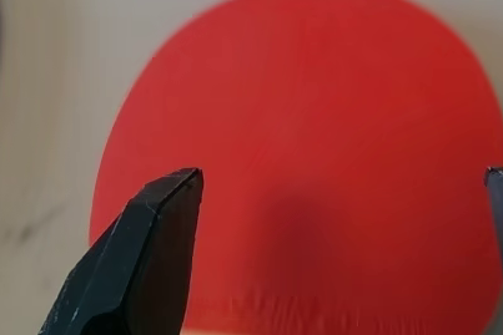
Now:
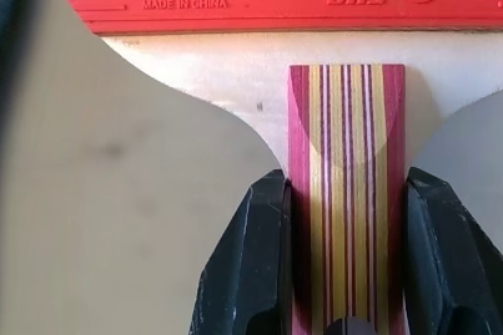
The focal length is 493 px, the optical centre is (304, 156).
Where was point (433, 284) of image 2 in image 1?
on the gripper
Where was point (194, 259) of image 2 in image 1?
out of view
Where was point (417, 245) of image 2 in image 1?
on the gripper
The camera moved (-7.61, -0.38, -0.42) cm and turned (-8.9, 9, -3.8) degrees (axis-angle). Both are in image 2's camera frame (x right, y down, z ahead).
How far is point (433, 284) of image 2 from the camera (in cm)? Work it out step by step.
Same point in image 1: it moves with the camera, so can't triangulate
Depth by eye ≈ 8.6 cm
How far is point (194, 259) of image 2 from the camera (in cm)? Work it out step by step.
Same point in image 1: out of view, so can't triangulate
Depth by eye ≈ 15.9 cm
